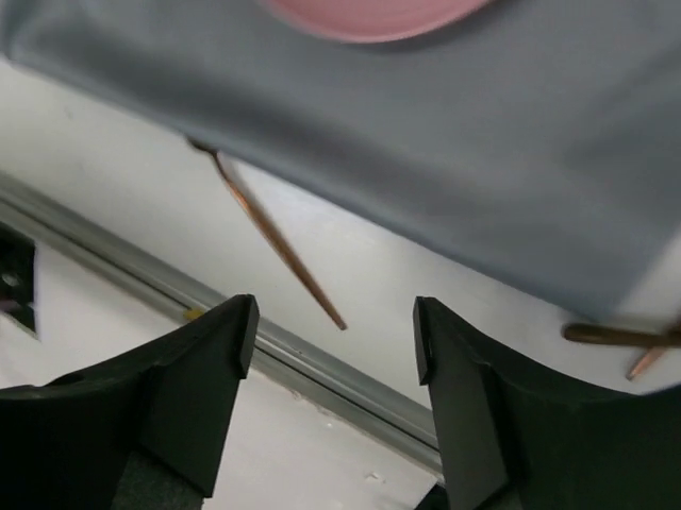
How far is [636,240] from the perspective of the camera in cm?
22.1

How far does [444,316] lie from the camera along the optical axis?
0.398 feet

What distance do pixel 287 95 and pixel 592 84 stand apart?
0.549 ft

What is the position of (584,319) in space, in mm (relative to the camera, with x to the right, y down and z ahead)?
(140, 40, 247)

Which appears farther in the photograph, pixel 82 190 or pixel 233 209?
pixel 82 190

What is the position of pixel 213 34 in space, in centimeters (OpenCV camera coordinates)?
(-8.5, -13.6, 25.8)

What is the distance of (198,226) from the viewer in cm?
31.8

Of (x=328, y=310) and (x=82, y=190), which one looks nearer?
(x=328, y=310)

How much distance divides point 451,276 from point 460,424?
0.581 ft

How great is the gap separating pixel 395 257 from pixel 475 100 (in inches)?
4.18

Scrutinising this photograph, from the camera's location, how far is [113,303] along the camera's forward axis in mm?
370

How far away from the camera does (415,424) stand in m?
0.318

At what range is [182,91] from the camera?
0.905 ft

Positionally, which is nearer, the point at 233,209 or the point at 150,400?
the point at 150,400

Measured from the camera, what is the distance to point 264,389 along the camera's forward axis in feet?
1.138

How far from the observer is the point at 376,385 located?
1.040ft

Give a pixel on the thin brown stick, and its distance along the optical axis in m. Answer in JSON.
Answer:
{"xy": [277, 239], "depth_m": 0.299}

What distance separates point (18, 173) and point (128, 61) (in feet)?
0.562
